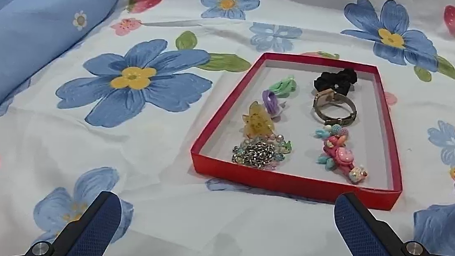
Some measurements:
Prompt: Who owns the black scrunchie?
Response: Can't tell from the photo.

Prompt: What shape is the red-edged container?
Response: It is rectangular.

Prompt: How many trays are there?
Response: There is one tray.

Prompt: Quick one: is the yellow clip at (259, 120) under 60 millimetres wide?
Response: Yes

